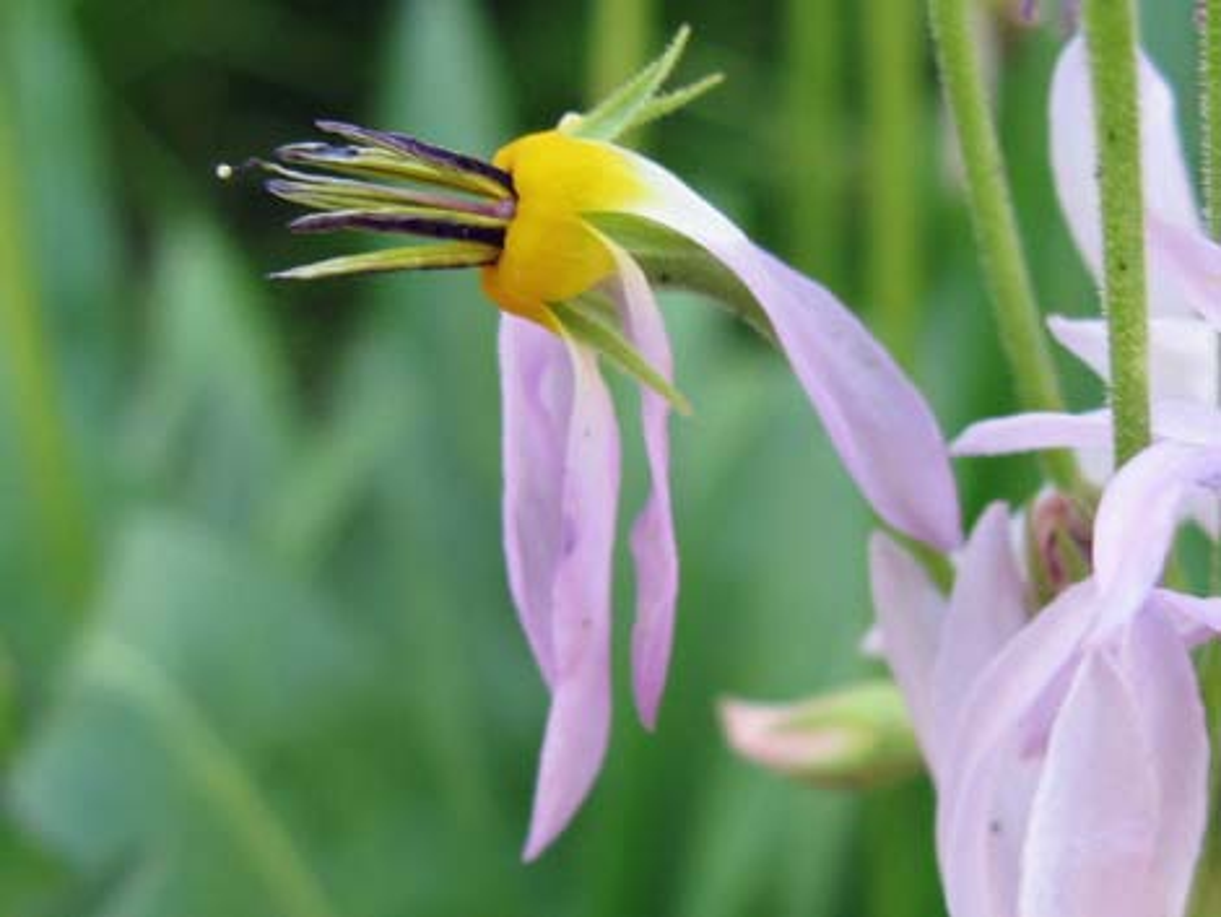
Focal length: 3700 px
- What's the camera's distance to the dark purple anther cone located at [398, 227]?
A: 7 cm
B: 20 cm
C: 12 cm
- C
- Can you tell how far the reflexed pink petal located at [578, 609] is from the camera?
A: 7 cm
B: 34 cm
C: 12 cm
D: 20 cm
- C
